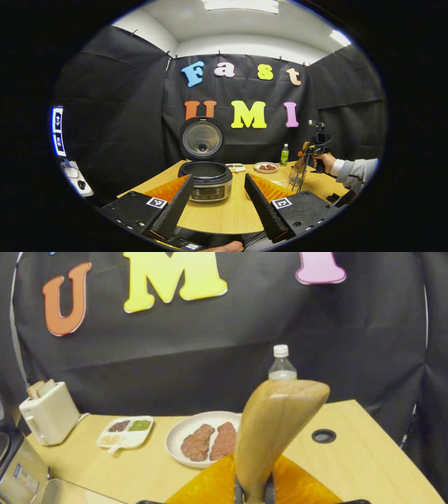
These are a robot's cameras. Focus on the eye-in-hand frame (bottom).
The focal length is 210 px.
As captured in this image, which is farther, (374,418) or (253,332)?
(374,418)

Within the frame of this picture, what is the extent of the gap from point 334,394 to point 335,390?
0.017 meters

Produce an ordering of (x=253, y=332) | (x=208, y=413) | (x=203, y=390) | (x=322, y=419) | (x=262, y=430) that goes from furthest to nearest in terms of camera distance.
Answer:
(x=203, y=390), (x=253, y=332), (x=208, y=413), (x=322, y=419), (x=262, y=430)

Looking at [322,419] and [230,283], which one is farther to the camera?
[230,283]

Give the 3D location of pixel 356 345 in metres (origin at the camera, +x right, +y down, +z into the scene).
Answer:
(0.427, -0.119, 0.580)

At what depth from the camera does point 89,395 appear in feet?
2.319

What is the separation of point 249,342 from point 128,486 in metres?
0.519

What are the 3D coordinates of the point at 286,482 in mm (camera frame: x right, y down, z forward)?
(32, 64, 97)

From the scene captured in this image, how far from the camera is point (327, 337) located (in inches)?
22.85

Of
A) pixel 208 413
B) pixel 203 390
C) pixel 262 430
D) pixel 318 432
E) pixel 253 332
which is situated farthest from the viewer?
pixel 203 390

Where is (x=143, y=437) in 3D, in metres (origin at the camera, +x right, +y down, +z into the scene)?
(-0.203, 0.168, 0.482)

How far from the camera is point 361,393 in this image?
2.114 ft

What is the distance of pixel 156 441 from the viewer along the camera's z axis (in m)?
0.478

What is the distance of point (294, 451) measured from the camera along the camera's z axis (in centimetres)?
37.4

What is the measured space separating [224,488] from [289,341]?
1.856 ft

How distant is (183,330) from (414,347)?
2.699ft

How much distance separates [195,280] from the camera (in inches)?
22.19

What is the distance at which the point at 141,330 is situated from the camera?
62.2cm

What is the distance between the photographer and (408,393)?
0.602m

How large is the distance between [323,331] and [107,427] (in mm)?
722

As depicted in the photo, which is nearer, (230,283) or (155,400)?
(230,283)

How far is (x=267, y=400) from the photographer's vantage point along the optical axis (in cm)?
8.2

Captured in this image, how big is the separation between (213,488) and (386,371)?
30.58 inches
